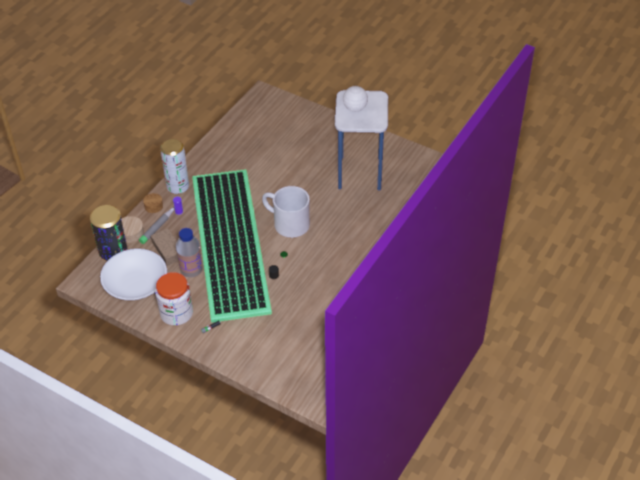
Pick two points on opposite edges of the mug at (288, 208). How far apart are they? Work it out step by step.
Real size ≈ 11.6 cm
Opposite edges: (282, 188), (297, 236)
Apparent size = √((297 − 282)² + (236 − 188)²) = 50 px
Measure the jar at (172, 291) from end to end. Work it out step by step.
Real size ≈ 11.5 cm
Opposite edges: (170, 272), (178, 324)
Apparent size = √((178 − 170)² + (324 − 272)²) = 53 px
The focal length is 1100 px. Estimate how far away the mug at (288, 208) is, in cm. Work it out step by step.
Distance = focal length × real size ÷ apparent size = 1100 × 11.6 ÷ 50 = 255.2 cm
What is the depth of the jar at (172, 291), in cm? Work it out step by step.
Distance = focal length × real size ÷ apparent size = 1100 × 11.5 ÷ 53 = 238.7 cm
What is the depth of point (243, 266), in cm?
242.2
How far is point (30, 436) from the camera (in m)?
2.19
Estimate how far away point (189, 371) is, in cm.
306.4
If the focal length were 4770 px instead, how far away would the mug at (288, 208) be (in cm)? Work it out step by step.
Distance = focal length × real size ÷ apparent size = 4770 × 11.6 ÷ 50 = 1106.6 cm
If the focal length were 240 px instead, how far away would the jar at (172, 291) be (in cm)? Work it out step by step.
Distance = focal length × real size ÷ apparent size = 240 × 11.5 ÷ 53 = 52.1 cm
